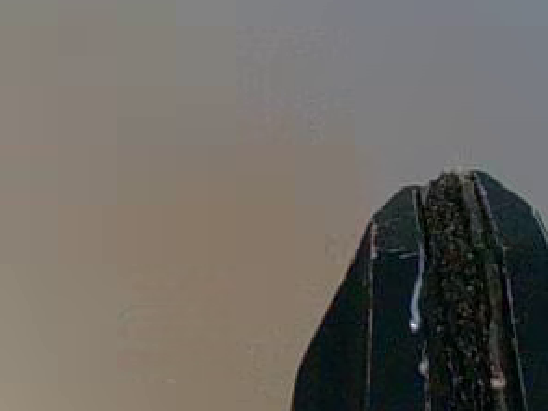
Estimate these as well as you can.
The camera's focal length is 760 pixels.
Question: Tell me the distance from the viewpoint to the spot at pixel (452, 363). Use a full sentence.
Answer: The spot at pixel (452, 363) lies at roughly 0.07 metres from the camera.

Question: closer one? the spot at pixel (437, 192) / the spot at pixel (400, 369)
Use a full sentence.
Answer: Between the spot at pixel (400, 369) and the spot at pixel (437, 192), the nearer to the camera turns out to be the spot at pixel (400, 369).

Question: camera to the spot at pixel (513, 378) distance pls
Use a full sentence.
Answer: The z-distance from the camera to the spot at pixel (513, 378) is 0.07 metres.

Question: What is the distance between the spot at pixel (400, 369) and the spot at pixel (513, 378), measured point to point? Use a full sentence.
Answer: The vector from the spot at pixel (400, 369) to the spot at pixel (513, 378) has a length of 0.01 metres.

